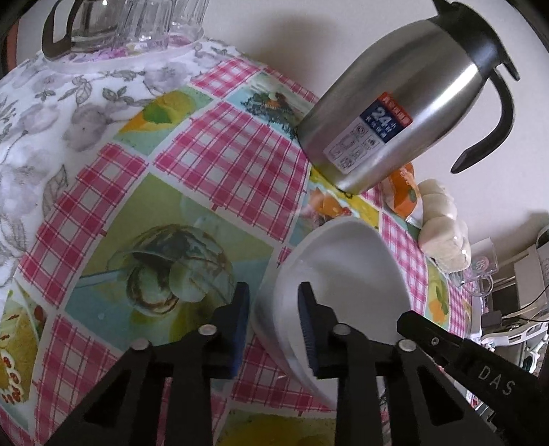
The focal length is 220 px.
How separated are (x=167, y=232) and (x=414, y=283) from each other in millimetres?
297

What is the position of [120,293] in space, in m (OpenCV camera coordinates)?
(-0.093, 0.041, 0.105)

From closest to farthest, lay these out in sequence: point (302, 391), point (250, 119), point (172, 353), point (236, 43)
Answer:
1. point (172, 353)
2. point (302, 391)
3. point (250, 119)
4. point (236, 43)

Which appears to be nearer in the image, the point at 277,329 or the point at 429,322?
the point at 277,329

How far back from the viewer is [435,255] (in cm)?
29.0

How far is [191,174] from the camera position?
159 mm

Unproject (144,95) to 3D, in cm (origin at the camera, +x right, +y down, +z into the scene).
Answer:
(-13.1, -13.1, 16.8)

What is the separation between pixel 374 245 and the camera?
13.8 cm

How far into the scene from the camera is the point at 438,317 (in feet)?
0.864

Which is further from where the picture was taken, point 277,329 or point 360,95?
point 360,95

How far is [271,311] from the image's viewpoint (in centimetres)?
8.2

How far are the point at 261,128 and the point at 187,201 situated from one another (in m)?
0.123

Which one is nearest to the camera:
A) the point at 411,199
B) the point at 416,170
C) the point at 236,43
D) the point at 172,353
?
the point at 172,353

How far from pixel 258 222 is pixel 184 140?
0.095m

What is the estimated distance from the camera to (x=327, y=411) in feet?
0.431

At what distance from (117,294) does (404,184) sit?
33.4 cm

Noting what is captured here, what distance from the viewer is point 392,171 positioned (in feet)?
0.728

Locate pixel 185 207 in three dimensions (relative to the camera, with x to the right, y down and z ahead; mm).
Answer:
(-63, -11, 147)

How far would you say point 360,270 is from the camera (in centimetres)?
14.9

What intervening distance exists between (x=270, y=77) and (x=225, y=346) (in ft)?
1.123

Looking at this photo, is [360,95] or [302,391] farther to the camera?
[360,95]

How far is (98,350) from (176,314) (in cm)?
5.8

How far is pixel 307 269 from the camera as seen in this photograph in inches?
6.04
